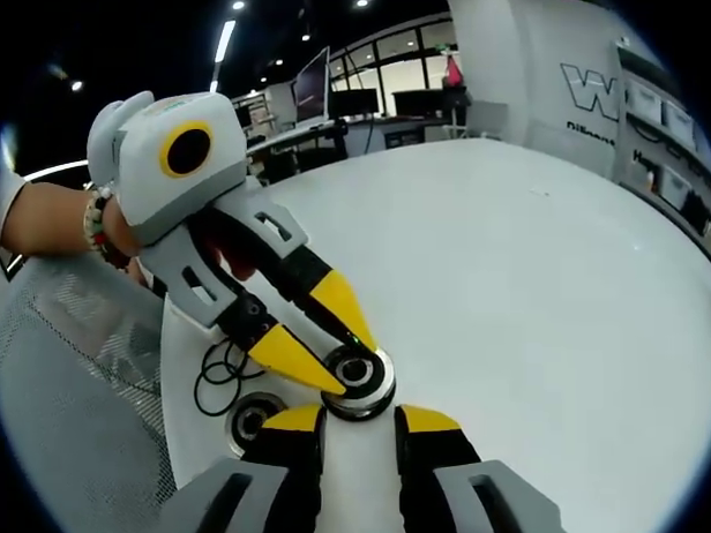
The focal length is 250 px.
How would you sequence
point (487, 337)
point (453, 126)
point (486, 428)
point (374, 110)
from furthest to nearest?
point (374, 110)
point (453, 126)
point (487, 337)
point (486, 428)

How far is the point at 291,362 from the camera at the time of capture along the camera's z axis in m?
0.10

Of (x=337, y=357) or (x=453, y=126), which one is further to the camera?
(x=453, y=126)

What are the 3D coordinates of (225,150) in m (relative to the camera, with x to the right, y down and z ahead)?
(-0.066, -0.061, 0.102)

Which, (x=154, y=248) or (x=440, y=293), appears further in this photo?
(x=440, y=293)

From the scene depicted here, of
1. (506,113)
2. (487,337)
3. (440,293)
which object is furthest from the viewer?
(506,113)

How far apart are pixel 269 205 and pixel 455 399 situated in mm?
154

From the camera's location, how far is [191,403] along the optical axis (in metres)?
0.13

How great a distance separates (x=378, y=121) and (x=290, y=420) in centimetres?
228.7

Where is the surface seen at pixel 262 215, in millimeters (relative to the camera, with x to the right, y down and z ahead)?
(-54, -31, 133)

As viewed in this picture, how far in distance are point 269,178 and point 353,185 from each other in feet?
10.64

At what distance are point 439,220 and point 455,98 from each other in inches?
87.98

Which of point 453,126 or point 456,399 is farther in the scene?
point 453,126

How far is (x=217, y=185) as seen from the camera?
0.11 metres

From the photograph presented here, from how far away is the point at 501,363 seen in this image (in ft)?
0.40

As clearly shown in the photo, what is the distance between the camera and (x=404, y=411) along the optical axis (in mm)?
93

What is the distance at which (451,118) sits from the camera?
6.289ft

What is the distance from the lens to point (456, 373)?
124mm

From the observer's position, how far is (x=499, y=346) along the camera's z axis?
0.13 metres

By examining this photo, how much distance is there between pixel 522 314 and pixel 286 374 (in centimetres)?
16.3

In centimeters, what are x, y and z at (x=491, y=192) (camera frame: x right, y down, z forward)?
(21.6, -12.5, 33.7)

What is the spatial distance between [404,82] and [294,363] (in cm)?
392.9

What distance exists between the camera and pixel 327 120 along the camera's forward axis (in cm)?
57.7
